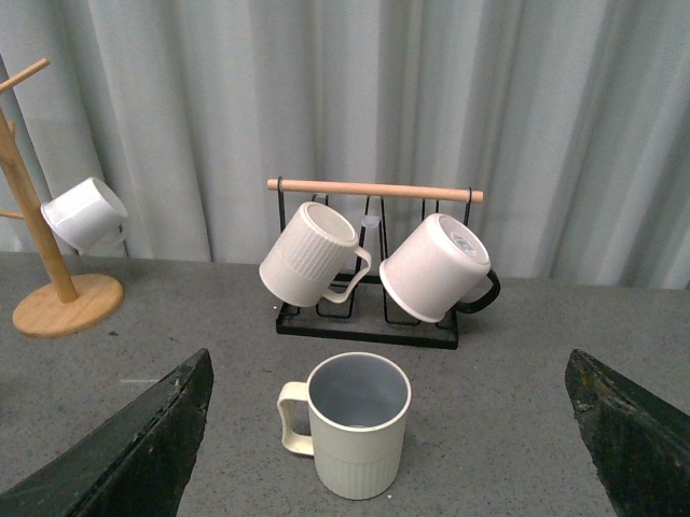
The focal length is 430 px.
* **fingertips to the cup near column 358, row 393 along approach axis:** 21.0 centimetres
* **wrist-cam vertical offset from the gripper's centerline to the cup near column 358, row 393:** down 23.6 centimetres
